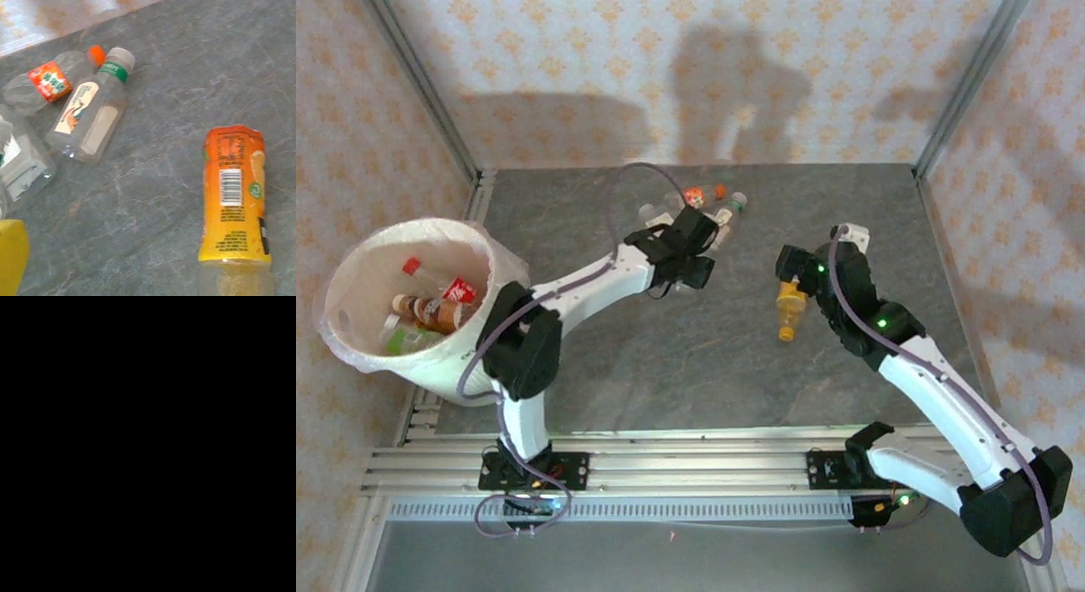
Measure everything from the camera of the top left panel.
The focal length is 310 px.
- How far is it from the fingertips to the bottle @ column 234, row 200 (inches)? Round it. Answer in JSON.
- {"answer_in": 7}
